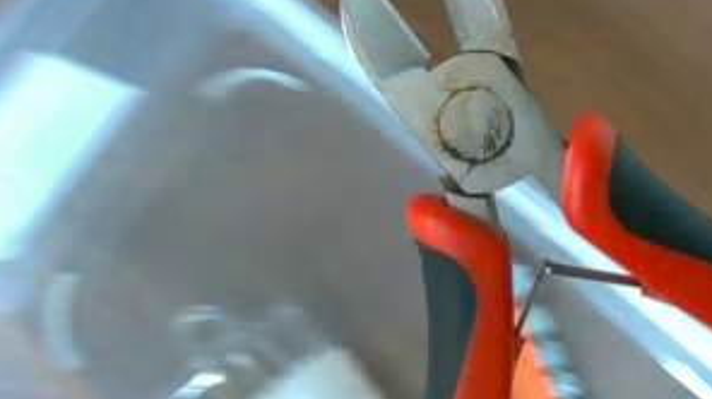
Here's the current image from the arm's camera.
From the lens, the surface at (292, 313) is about 0.316 m away.
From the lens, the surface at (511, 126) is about 0.082 m away.
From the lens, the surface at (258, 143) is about 0.318 m away.
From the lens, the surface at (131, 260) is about 0.326 m away.
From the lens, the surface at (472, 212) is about 0.084 m away.
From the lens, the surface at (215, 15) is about 0.315 m away.
